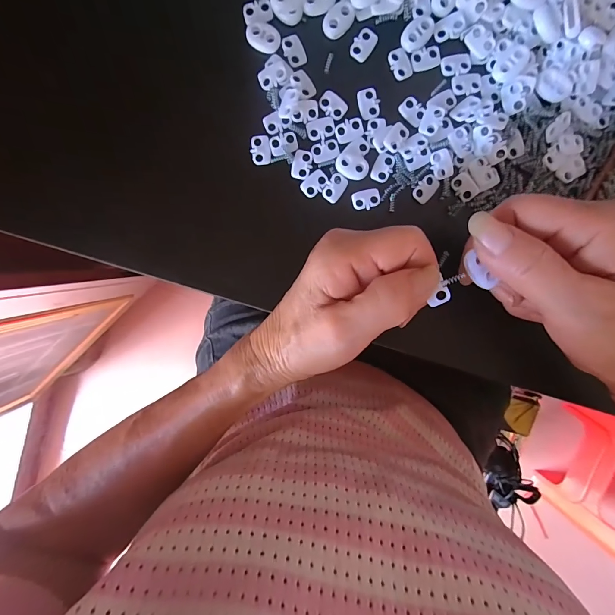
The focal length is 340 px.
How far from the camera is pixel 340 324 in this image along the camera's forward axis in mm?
159

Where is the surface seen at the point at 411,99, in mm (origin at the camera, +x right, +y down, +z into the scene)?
(69, -138, 227)

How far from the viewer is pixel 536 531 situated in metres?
1.097

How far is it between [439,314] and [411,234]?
0.250m

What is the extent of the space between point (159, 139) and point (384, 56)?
0.248m

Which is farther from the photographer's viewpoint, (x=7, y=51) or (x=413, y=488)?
(x=7, y=51)

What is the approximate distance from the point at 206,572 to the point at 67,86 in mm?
370

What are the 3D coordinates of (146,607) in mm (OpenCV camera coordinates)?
(-66, 123, 141)

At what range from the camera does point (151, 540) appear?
0.533ft

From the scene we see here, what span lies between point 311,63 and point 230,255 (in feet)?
0.848

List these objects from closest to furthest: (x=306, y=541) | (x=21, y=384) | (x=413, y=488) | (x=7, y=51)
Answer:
(x=306, y=541) < (x=413, y=488) < (x=7, y=51) < (x=21, y=384)

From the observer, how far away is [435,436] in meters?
0.326

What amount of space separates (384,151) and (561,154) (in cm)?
11.4

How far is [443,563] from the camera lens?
17.0 centimetres

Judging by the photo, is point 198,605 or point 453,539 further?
point 453,539

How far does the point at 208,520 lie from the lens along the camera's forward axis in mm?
171

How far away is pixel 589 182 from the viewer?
22.7 cm

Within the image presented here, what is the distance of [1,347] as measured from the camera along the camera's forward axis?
1.931 ft

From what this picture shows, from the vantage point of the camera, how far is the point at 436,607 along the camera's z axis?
0.518 feet

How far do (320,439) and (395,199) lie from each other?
0.178 m

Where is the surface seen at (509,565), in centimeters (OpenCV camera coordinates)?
(10.6, 13.6, 18.0)

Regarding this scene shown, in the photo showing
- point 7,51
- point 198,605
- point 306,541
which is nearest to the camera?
point 198,605
